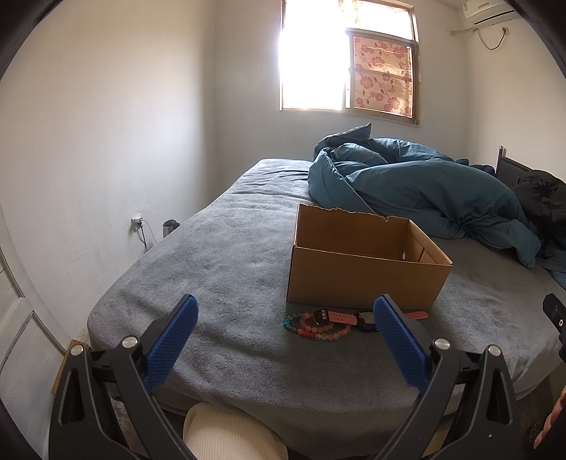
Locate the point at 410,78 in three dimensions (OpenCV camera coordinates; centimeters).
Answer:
(127.7, -162.2, 145.8)

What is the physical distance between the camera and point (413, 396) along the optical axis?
193mm

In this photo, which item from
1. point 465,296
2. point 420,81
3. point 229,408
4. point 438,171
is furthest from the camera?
point 420,81

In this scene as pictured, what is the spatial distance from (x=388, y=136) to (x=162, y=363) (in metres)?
2.275

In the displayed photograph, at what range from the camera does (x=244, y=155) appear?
2050 millimetres

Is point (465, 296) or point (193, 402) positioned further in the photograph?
point (465, 296)

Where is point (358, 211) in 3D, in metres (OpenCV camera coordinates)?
(0.261, -0.100, 0.721)

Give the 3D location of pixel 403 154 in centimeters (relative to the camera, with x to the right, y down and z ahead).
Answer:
(53.7, -38.4, 81.4)

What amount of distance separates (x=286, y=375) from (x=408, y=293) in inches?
9.99

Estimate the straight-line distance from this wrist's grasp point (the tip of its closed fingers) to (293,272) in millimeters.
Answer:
212

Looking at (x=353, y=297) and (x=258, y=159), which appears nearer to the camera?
(x=353, y=297)

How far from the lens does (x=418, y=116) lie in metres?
1.607

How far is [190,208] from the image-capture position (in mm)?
1729

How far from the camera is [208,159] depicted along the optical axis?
75.26 inches

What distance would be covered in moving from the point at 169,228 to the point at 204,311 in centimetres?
119.8

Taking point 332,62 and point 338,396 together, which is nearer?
point 338,396

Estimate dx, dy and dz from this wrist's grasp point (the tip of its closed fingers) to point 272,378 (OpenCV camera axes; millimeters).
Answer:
(-14, 137, 102)

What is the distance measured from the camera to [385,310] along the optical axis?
95mm

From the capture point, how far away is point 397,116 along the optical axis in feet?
5.496

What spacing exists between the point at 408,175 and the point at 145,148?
4.692ft

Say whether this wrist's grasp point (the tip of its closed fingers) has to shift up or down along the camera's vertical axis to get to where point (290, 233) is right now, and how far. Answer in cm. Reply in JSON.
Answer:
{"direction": "up", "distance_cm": 5.3}

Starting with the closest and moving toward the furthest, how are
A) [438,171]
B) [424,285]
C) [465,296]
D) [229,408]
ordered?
1. [229,408]
2. [424,285]
3. [465,296]
4. [438,171]

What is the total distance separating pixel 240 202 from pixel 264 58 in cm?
172.9

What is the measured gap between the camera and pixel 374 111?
1.710m

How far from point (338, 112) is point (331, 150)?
113.8 cm

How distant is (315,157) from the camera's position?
104.9 cm

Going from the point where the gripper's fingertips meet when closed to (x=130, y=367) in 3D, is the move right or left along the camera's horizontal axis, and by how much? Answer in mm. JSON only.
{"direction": "left", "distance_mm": 51}
